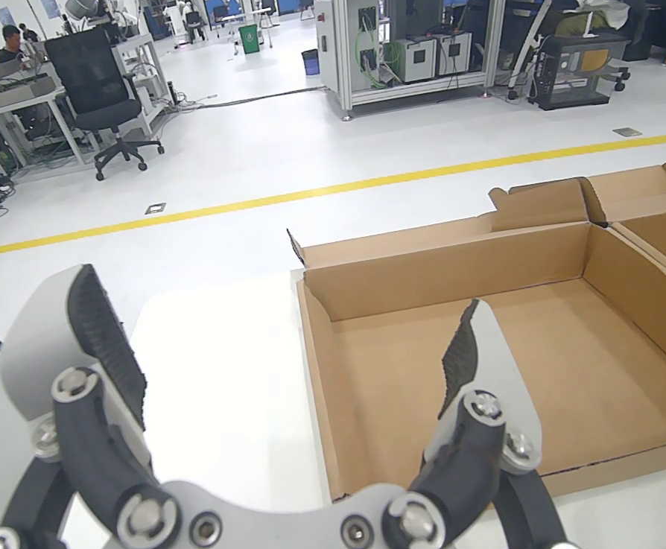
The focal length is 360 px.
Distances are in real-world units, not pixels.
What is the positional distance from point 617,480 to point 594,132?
2.750 m

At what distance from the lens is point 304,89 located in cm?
363.5

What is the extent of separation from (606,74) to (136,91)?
3.634m

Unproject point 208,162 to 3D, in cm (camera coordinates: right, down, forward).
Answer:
(-93.4, -85.1, 259.1)

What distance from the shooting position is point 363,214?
6.167 ft

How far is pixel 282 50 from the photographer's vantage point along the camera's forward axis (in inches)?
193.30

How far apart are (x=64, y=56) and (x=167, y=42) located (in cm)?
384.4

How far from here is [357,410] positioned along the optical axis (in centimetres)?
32.0

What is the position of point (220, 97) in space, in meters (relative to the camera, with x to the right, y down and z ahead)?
(-1.230, -1.969, 3.813)

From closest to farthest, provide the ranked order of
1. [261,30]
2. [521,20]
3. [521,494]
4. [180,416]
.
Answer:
[521,494] < [180,416] < [521,20] < [261,30]

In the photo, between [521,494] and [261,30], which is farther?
[261,30]

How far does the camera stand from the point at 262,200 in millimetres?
2074

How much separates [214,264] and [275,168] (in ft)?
3.272

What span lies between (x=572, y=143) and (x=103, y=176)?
3279 millimetres

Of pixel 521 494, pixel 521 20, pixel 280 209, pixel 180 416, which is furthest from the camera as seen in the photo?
pixel 521 20

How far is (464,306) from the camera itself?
16.27 inches

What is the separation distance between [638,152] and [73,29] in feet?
13.799

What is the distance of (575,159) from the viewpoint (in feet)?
6.994

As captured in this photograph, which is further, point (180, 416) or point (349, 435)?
point (180, 416)

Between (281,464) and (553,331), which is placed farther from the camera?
(553,331)

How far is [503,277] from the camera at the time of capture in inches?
16.45

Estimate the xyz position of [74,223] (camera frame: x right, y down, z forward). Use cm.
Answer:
(-170.7, -34.7, 212.2)

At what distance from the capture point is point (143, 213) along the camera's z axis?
2.113m
